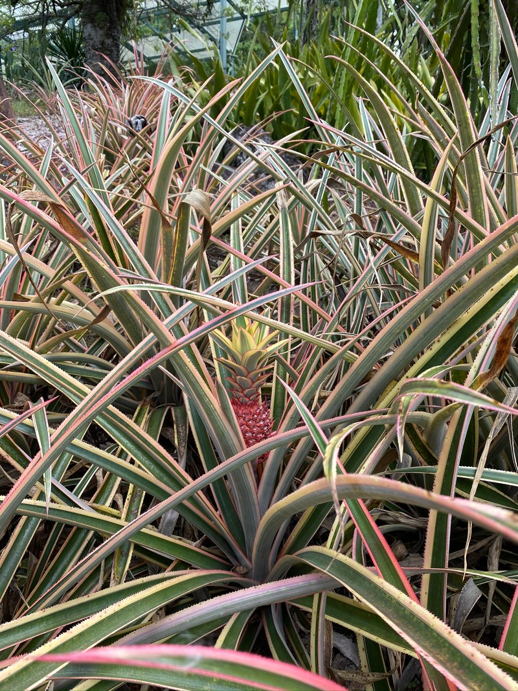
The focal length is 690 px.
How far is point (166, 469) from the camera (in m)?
0.846
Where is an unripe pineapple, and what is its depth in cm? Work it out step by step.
Location: (249, 377)
Opposite edges: (245, 319), (259, 463)
Span in pixels = sqrt((259 - 245)**2 + (463 - 319)**2) = 145 px
True span ~ 16.5 cm
Depth = focal length * true span / span in pixels = 690 * 16.5 / 145 = 78.5 cm
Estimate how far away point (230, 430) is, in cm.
79.9
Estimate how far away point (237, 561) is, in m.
0.842
